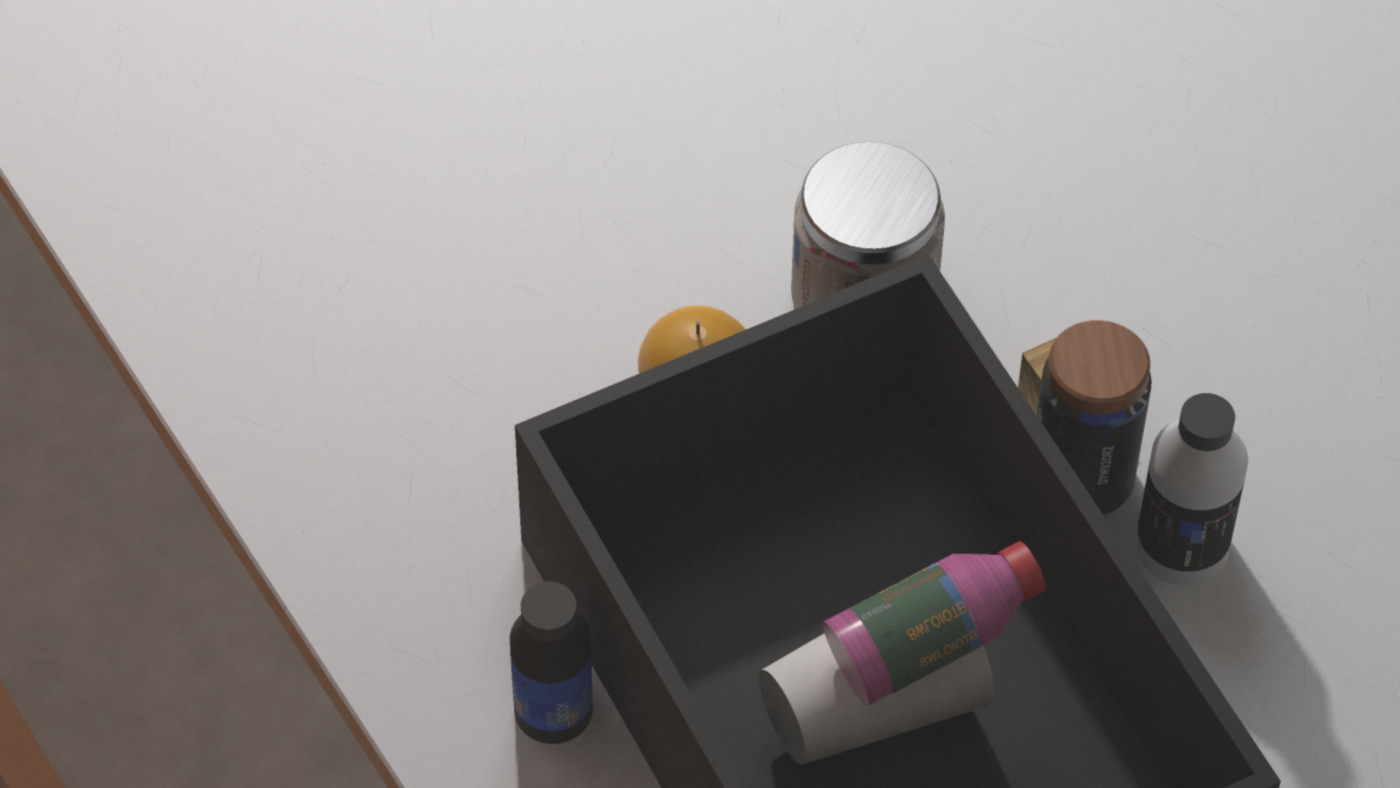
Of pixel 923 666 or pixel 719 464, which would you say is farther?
pixel 719 464

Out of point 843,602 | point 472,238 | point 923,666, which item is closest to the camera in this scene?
point 923,666

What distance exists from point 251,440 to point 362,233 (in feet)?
0.530

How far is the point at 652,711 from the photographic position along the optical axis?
214.6 cm

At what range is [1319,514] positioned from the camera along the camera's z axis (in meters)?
2.301

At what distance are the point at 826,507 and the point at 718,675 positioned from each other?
129 millimetres

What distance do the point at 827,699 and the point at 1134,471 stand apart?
0.832 feet

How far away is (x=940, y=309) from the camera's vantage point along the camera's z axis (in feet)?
7.361

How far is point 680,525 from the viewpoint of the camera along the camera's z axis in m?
2.291

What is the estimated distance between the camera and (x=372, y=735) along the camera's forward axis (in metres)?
2.215

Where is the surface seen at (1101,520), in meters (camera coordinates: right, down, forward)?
(0.218, 0.069, 2.156)

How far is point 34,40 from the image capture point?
249.5 cm

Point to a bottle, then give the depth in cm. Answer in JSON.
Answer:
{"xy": [1192, 493], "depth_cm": 219.7}

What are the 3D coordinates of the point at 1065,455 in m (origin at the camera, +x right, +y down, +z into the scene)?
(0.206, 0.035, 2.246)

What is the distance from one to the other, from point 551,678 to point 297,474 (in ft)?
0.807

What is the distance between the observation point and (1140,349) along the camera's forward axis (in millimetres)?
2217

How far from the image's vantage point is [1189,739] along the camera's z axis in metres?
2.139
